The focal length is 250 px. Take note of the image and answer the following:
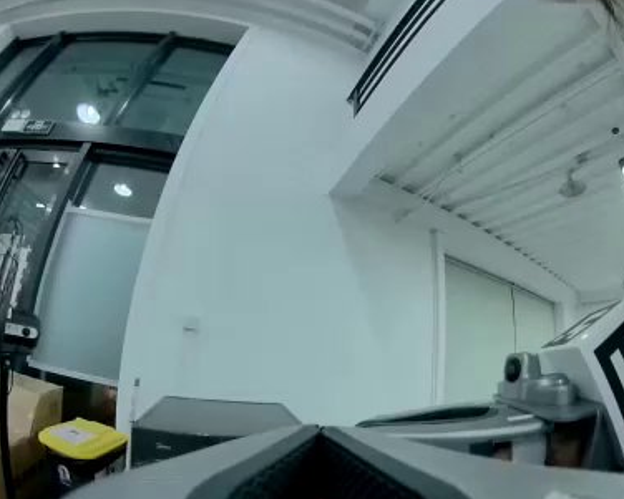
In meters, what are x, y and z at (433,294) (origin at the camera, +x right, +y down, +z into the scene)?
(1.083, 0.368, 2.051)

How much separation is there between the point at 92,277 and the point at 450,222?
3.085 metres

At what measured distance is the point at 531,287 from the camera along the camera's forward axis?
2988mm

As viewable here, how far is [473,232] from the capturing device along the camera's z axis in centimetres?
242.7

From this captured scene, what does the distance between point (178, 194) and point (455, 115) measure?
1832mm

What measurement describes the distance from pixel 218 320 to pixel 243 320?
148 millimetres

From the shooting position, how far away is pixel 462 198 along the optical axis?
6.954ft

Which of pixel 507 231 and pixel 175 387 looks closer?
pixel 175 387

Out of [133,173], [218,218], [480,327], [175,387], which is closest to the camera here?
[175,387]

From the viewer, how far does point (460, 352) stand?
2133mm

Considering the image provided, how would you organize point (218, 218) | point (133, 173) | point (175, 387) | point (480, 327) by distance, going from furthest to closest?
point (480, 327) → point (133, 173) → point (218, 218) → point (175, 387)

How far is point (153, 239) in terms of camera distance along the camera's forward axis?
139.4cm

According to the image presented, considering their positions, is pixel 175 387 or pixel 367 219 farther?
pixel 367 219

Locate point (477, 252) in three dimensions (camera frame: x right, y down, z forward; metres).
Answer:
(1.820, -0.026, 2.486)

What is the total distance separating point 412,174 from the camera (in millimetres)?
2007

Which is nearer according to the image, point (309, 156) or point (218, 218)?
point (218, 218)

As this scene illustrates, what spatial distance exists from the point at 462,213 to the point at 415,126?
1376 millimetres

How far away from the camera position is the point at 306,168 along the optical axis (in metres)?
1.978

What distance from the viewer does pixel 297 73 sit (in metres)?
2.389

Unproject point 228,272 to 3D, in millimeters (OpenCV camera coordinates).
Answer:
(-516, 133, 1499)

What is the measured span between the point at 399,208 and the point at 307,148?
2.989 feet

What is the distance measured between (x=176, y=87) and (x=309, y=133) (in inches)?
64.50

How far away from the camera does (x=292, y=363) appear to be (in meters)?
1.429
